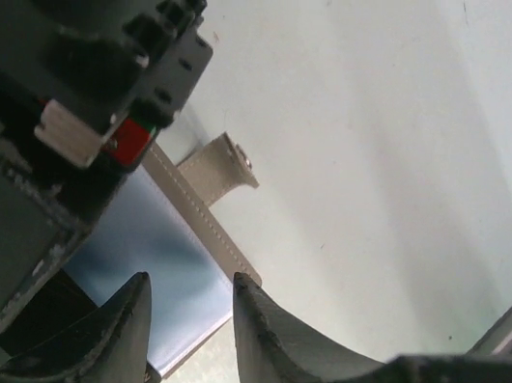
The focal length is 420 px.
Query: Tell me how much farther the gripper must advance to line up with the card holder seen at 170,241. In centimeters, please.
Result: approx. 1.7 centimeters
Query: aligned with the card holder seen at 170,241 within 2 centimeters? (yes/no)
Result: yes
